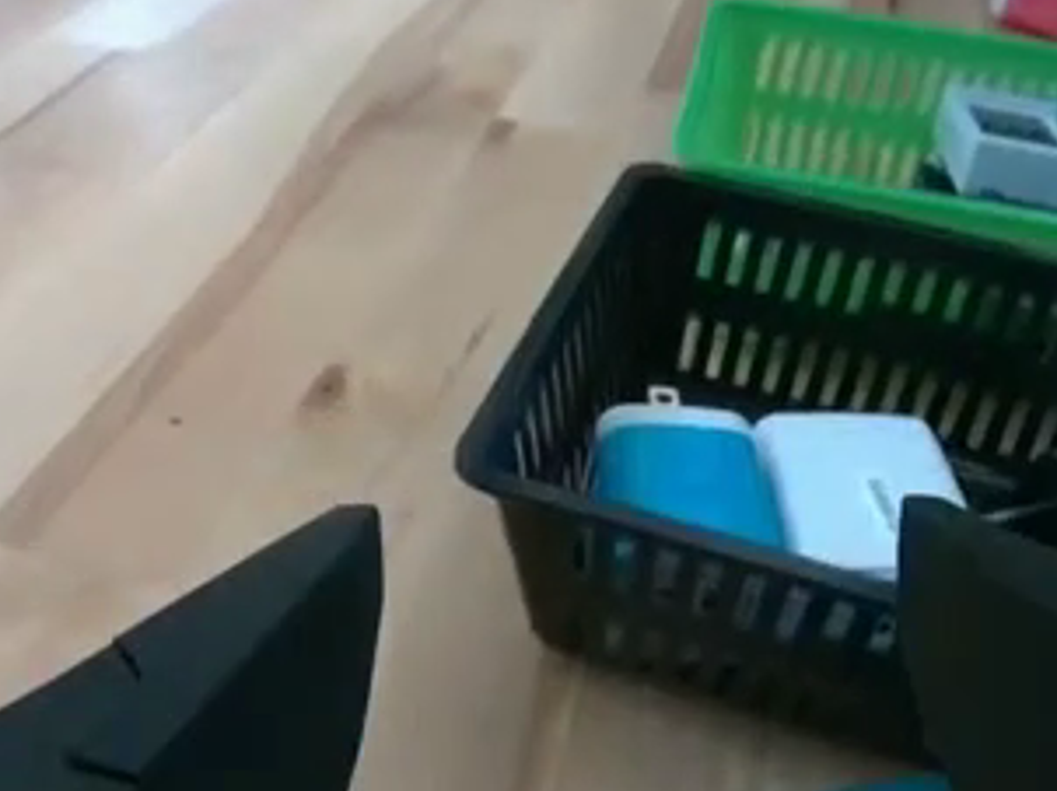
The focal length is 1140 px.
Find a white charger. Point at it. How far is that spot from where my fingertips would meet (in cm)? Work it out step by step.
Where the fingertips would meet: at (647, 545), depth ~ 11.0 cm
White charger: at (855, 463), depth ~ 21.9 cm
Ahead = object depth - fingertip depth = 21.9 - 11.0 = 10.9 cm
Right of the fingertips ~ 5.1 cm
Down from the fingertips ~ 0.4 cm
Straight-line distance = sqrt(ahead**2 + right**2 + down**2) = sqrt(10.9**2 + 5.1**2 + 0.4**2) = 12.0 cm
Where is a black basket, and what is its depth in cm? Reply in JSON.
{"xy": [761, 299], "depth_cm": 26.1}
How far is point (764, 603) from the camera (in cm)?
17.7
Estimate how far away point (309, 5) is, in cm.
45.9
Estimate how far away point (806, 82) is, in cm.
34.7
